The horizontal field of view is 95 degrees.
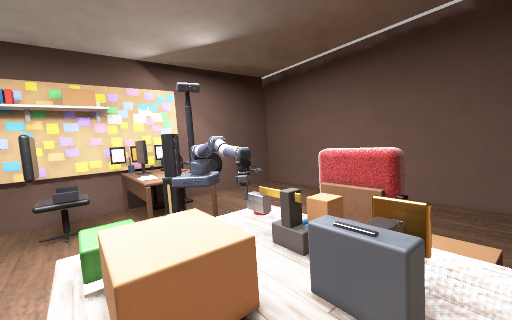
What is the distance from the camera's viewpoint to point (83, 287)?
2.701 ft

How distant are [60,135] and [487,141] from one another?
259.80 inches

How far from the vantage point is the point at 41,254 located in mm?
2891

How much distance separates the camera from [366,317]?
59.5cm

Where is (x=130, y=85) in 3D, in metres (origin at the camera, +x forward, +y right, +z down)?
(4.755, -2.515, -1.493)

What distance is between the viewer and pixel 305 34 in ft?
13.600

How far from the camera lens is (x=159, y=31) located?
12.127ft

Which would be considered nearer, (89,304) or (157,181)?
(89,304)

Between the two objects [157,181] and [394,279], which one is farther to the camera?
[157,181]

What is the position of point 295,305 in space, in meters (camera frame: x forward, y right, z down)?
(0.690, 0.115, 0.423)

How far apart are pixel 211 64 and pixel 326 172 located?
4670 millimetres

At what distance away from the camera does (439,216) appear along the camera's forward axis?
328.6 centimetres

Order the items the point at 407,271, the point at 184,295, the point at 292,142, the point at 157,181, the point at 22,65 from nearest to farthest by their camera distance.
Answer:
1. the point at 407,271
2. the point at 184,295
3. the point at 157,181
4. the point at 22,65
5. the point at 292,142

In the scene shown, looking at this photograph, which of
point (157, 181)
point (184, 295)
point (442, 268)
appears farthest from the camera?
point (157, 181)

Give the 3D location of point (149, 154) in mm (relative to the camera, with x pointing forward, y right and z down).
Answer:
(4909, -2203, -114)

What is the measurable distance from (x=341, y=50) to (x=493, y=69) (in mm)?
2459

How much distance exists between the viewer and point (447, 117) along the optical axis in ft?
11.927

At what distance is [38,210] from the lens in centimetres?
295.5

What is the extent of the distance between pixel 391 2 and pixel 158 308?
4301 mm

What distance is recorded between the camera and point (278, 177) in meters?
6.824

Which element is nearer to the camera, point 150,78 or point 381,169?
point 381,169

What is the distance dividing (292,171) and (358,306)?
579.3 cm

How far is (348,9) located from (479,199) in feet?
10.945
